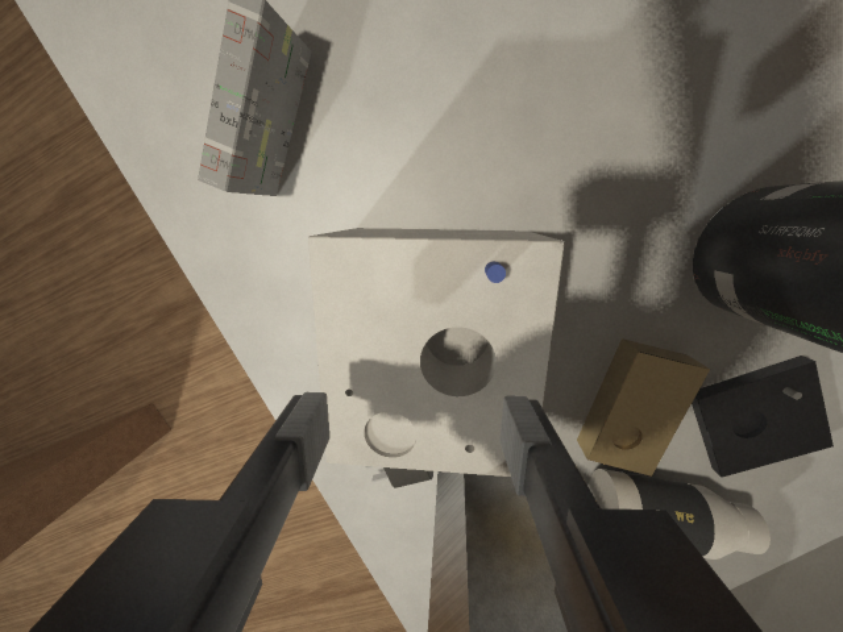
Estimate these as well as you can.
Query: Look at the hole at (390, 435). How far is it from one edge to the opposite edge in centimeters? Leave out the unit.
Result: 2.7
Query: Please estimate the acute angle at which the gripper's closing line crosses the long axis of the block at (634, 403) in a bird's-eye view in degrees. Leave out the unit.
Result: 78
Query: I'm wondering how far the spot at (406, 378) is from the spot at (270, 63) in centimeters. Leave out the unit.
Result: 16.6
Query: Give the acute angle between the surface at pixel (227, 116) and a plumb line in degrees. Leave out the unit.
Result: 90
